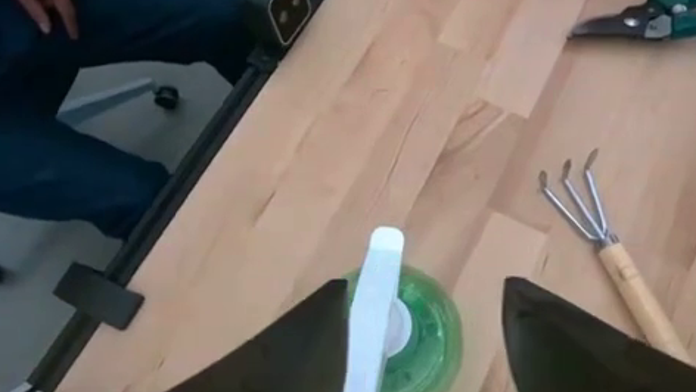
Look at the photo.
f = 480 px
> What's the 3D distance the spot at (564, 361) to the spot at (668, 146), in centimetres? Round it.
33 cm
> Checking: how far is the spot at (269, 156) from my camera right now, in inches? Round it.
14 in
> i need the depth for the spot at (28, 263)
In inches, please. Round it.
49 in
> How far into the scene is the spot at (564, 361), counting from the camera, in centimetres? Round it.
7 cm
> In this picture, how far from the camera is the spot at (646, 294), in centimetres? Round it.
28 cm
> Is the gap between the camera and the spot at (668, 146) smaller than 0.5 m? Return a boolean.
true
